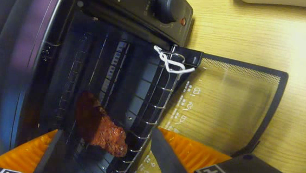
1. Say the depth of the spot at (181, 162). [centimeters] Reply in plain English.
It's 10.2 cm away.
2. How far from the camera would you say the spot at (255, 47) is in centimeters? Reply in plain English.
Looks like 19.0 cm.
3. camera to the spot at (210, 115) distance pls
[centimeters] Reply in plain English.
21.6 cm.
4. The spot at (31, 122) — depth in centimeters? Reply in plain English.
The depth is 11.4 cm.
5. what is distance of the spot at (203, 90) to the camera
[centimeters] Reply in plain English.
22.9 cm, roughly.
